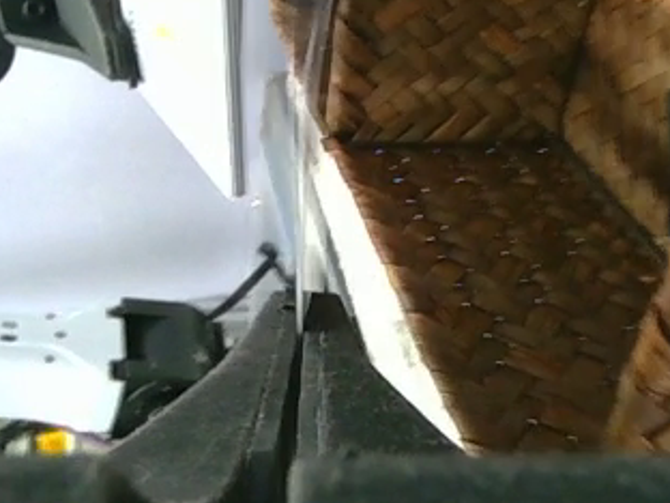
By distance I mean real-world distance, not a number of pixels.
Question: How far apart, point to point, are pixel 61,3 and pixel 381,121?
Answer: about 9.8 centimetres

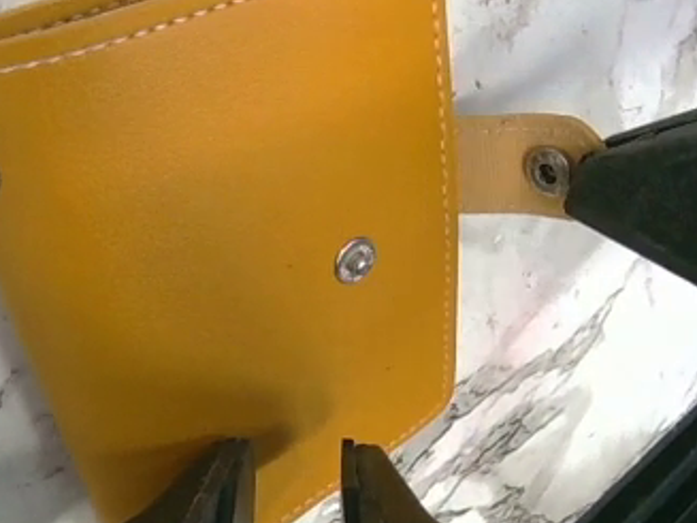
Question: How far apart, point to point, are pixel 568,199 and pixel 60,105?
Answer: about 9.4 centimetres

